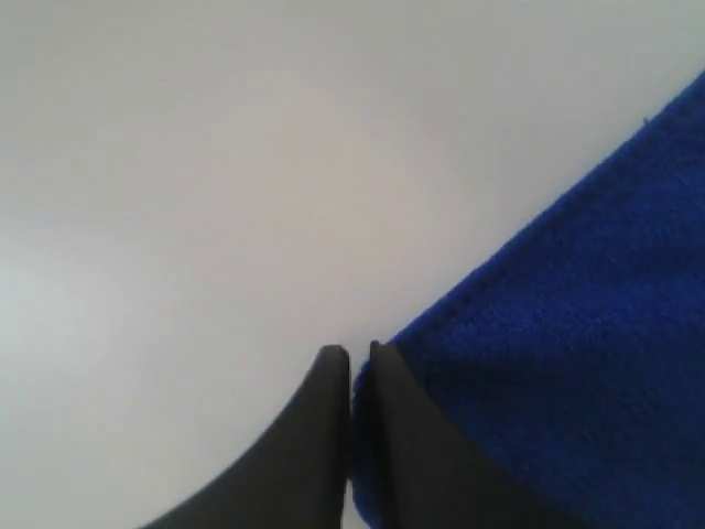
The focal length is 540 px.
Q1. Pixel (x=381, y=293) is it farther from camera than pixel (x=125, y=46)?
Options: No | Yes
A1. No

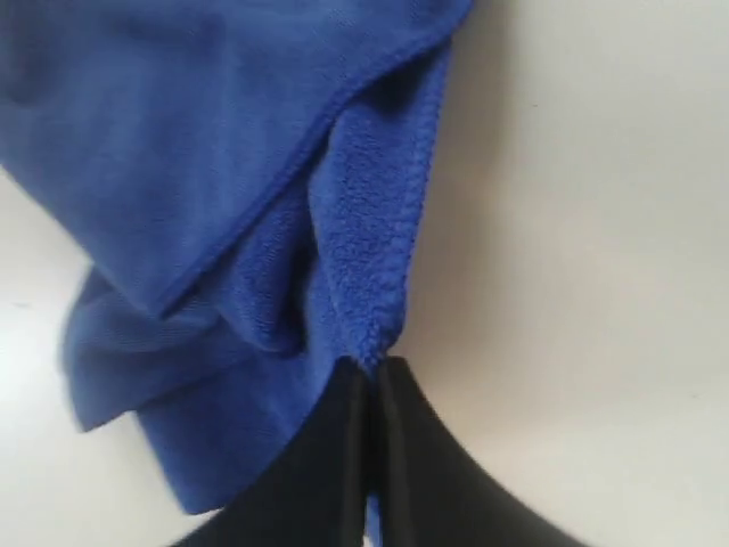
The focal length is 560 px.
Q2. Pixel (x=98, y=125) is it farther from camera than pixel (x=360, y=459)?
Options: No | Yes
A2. Yes

